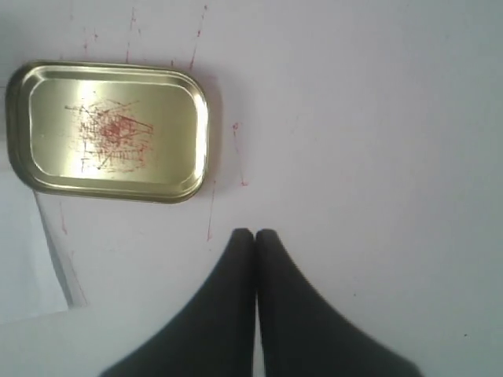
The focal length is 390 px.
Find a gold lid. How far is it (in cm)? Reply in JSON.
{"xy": [110, 129], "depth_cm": 26.4}
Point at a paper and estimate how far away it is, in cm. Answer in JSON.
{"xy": [24, 260], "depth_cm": 28.5}
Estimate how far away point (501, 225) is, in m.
0.239
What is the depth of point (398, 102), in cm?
24.0
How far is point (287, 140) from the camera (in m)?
0.252
